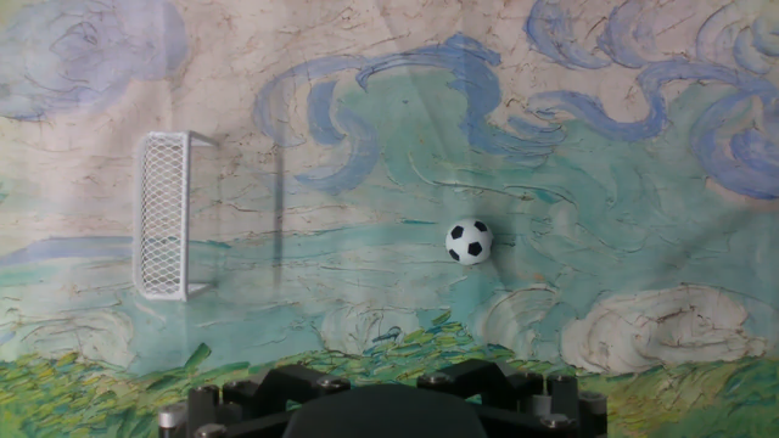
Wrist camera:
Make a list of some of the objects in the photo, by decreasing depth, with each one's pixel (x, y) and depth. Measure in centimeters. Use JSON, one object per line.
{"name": "white toy soccer goal", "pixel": [162, 197], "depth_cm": 42.1}
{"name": "black and white soccer ball", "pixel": [469, 241], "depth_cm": 39.3}

